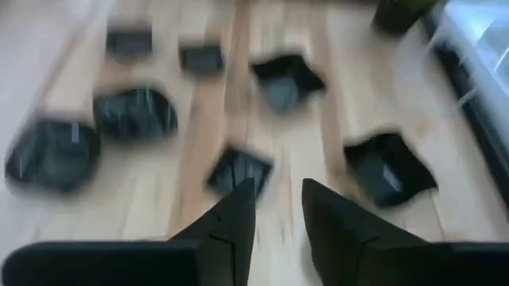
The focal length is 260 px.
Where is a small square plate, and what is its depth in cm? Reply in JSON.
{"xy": [239, 166], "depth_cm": 30.0}
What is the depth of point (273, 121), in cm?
34.3
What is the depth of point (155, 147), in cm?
30.6
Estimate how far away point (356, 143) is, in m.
0.335
